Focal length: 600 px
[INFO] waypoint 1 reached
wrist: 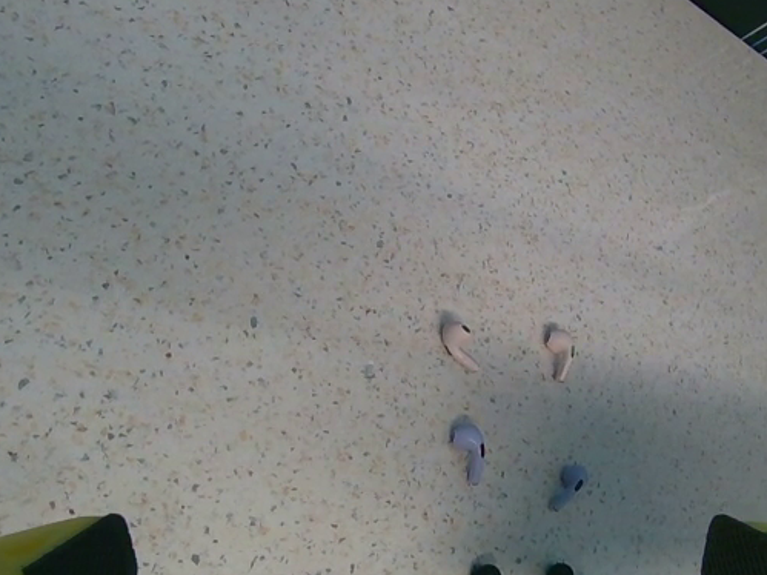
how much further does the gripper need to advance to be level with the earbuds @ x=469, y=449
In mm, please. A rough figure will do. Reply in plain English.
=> Only counting the approach direction, the earbuds @ x=469, y=449 is forward of the fingertip plane by 193 mm.
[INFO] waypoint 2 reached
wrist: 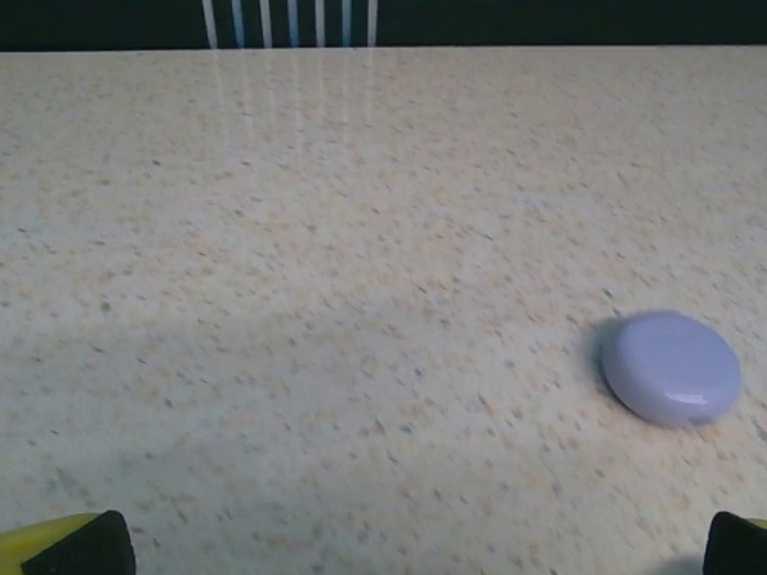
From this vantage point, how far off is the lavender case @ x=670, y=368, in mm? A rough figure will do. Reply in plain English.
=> The distance between the lens and the lavender case @ x=670, y=368 is 214 mm.
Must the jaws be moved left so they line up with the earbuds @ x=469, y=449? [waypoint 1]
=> No
